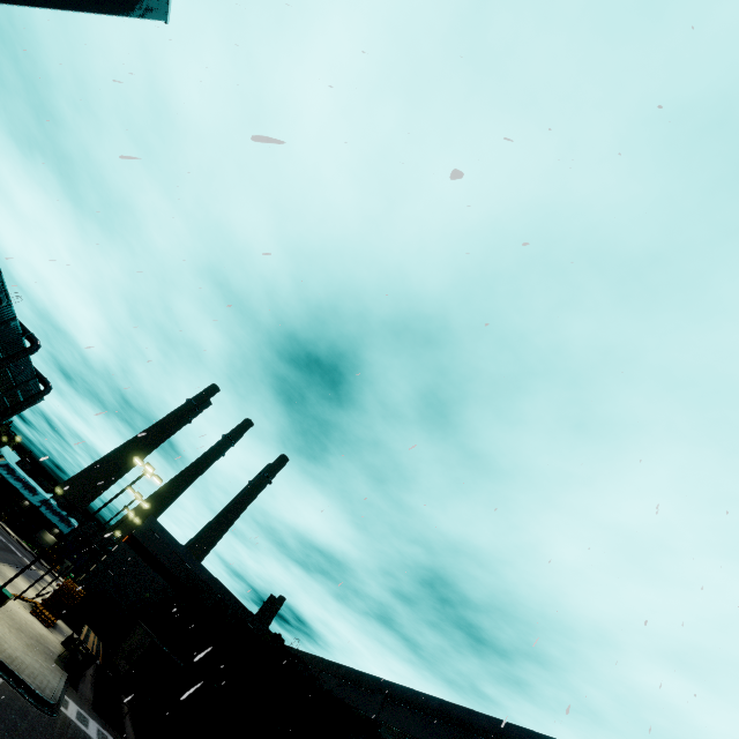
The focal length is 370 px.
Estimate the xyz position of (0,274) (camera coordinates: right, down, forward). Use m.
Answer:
(-35.04, -9.05, 35.09)

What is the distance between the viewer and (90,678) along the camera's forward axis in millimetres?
27188

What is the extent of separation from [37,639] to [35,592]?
61.4 ft

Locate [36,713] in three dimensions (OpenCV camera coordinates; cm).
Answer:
(-1372, 1415, 1522)

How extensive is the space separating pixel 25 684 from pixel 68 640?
579 inches

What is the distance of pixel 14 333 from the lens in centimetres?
4291

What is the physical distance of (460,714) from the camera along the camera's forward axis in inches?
862

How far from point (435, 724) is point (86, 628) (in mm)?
26476

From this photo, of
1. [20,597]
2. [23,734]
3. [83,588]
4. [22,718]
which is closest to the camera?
[23,734]

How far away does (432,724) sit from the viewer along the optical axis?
2289 centimetres

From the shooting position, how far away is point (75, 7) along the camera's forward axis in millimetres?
10023

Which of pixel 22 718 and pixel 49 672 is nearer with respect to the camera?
pixel 22 718

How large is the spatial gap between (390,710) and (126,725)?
689 inches

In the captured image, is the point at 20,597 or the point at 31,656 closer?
the point at 31,656

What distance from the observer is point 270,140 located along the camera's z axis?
1.72 meters

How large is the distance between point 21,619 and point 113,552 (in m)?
16.1

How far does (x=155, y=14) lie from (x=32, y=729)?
2540 cm

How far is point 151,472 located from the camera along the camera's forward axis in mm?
25062

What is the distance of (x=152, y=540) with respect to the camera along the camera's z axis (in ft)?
137

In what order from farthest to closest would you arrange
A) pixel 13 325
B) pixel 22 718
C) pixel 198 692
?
pixel 13 325, pixel 198 692, pixel 22 718

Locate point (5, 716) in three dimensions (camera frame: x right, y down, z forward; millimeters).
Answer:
(-12848, 12237, 13031)

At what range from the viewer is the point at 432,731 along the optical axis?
22.5m

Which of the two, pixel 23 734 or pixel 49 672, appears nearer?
pixel 23 734
